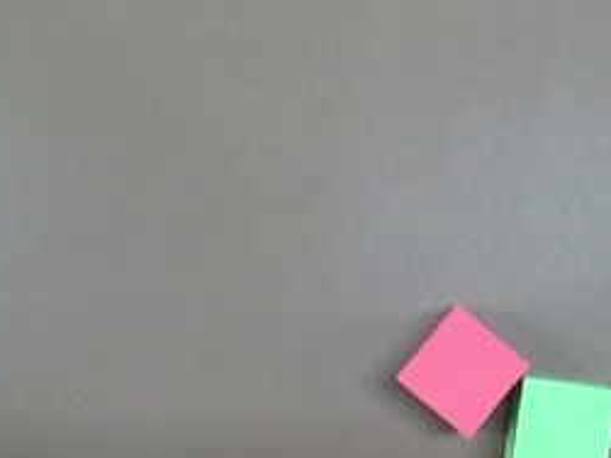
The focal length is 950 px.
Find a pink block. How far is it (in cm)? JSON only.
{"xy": [463, 373], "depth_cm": 60.2}
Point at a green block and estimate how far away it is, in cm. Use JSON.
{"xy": [565, 422], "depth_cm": 58.7}
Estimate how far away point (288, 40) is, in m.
0.626
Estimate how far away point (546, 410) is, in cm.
58.6
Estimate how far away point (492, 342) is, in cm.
59.9
